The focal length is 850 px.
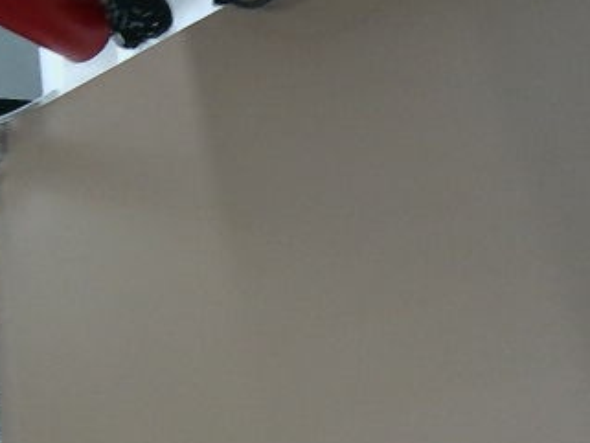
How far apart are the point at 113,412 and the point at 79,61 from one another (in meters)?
0.325

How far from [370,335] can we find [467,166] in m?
0.106

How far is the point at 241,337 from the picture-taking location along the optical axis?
50.9 cm

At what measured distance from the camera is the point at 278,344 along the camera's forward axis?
0.495 metres

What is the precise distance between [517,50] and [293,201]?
0.508ft

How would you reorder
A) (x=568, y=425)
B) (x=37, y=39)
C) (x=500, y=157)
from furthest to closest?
(x=37, y=39)
(x=500, y=157)
(x=568, y=425)

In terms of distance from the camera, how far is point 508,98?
45.6 centimetres

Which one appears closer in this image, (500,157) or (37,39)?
(500,157)

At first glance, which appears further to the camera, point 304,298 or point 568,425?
point 304,298

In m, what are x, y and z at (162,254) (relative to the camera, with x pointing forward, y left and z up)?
(0.552, 0.085, -0.021)

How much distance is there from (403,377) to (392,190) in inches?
4.10

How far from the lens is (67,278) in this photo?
0.588 m

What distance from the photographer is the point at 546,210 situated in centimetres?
43.3

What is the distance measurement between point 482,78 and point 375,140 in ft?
0.229

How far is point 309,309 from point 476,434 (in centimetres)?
11.8

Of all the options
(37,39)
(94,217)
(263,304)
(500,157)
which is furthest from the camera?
(37,39)

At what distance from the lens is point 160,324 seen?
541 mm

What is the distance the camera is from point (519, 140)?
17.64 inches

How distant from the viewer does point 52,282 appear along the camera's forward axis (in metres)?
0.594

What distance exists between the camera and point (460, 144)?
0.465m

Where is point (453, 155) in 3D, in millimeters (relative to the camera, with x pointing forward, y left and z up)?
(465, -87, 36)

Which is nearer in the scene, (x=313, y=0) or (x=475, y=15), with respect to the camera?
(x=475, y=15)

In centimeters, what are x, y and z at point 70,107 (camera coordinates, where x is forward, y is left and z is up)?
(62.1, 16.1, 8.2)
